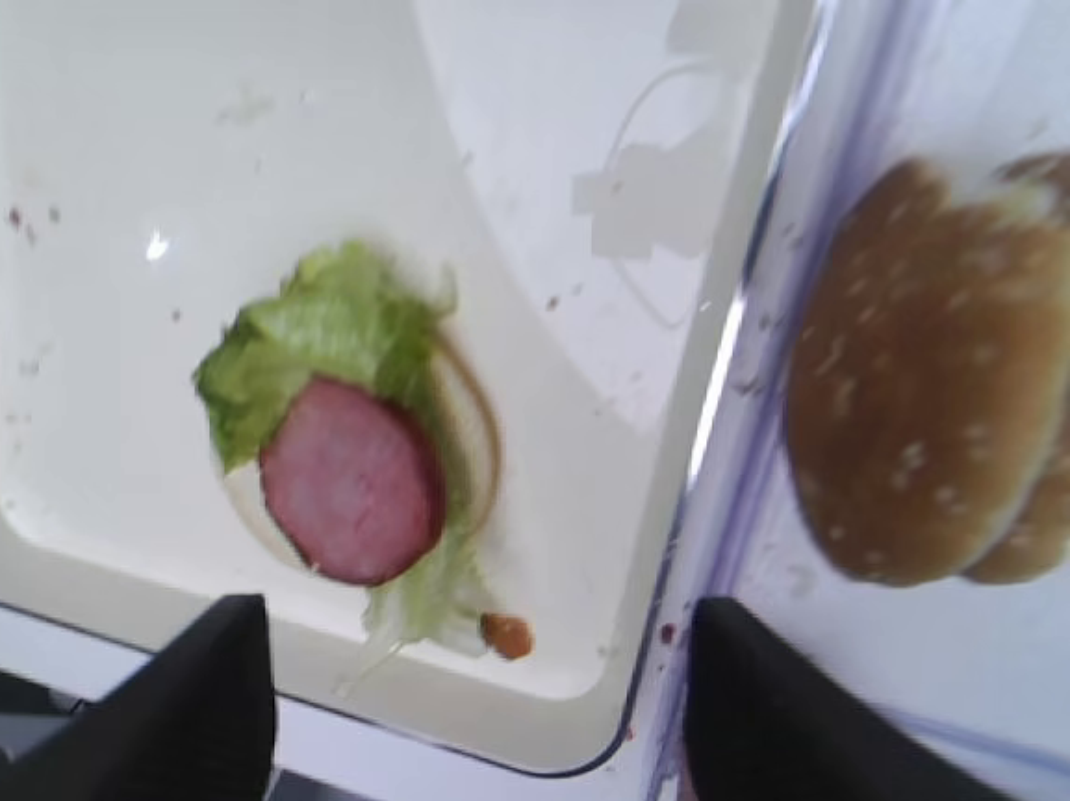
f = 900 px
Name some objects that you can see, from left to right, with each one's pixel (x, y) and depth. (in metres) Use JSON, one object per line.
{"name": "pink sausage slice", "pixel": [349, 477], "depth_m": 0.240}
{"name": "brown bread bun", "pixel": [929, 373], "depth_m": 0.152}

